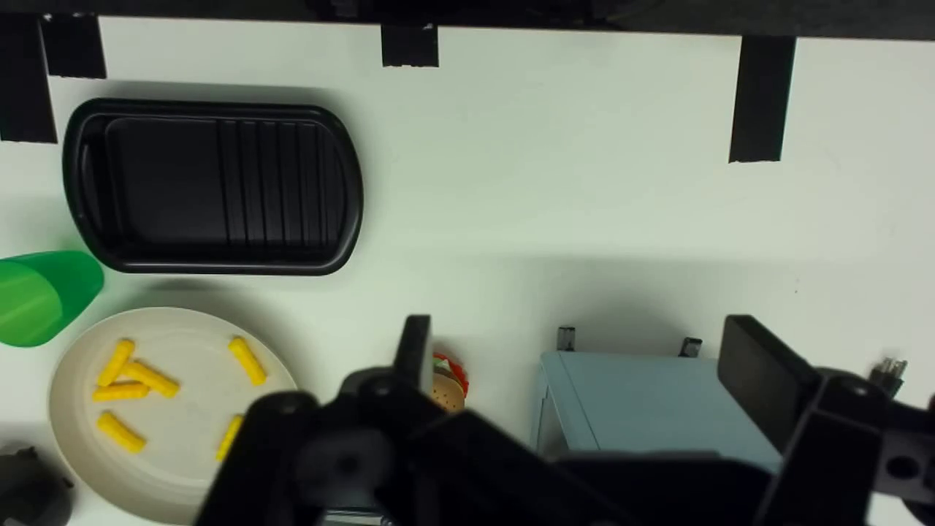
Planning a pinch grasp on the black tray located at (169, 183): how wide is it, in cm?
15.2 centimeters
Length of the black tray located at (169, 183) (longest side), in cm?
25.7 centimeters
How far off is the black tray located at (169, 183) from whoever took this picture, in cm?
49.5 centimeters
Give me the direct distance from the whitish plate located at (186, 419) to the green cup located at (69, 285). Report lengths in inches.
7.3 inches
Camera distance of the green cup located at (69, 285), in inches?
18.1 inches
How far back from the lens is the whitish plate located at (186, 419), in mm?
566 millimeters
